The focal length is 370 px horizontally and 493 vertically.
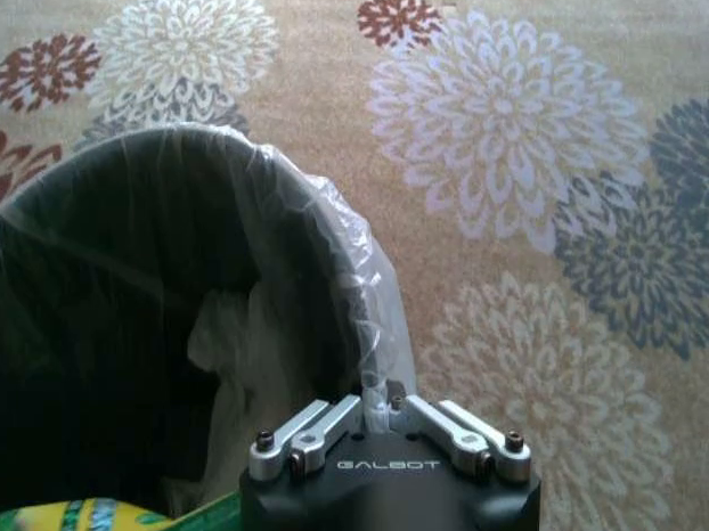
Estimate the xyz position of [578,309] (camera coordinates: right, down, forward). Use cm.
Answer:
(34.2, 5.0, 55.8)

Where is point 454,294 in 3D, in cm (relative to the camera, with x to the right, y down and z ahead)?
(15.4, 3.4, 57.0)

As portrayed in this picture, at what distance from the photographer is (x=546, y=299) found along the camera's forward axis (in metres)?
0.566

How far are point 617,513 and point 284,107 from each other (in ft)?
2.401

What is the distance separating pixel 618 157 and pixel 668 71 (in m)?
0.287

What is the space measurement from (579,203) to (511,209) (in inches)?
4.98

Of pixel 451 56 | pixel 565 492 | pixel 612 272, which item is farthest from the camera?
pixel 451 56

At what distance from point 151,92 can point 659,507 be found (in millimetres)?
997

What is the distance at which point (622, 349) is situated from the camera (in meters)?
0.529

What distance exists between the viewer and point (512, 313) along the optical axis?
21.84 inches

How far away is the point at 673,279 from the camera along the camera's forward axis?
580 mm

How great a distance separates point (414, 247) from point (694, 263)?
457mm

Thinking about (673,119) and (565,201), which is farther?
(673,119)

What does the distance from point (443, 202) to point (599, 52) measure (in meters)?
0.543

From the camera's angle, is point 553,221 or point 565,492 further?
point 553,221

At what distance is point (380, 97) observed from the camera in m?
0.779

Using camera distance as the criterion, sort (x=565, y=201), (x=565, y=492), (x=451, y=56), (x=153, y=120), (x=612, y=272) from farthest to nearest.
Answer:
(x=451, y=56) → (x=153, y=120) → (x=565, y=201) → (x=612, y=272) → (x=565, y=492)

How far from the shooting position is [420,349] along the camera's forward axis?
52.7cm

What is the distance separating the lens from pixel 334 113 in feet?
2.478

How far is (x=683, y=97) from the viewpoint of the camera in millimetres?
778

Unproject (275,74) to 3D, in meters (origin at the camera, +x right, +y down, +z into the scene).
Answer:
(-0.173, -0.313, 0.809)

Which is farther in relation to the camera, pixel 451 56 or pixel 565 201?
pixel 451 56

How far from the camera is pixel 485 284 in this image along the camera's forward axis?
1.895 ft
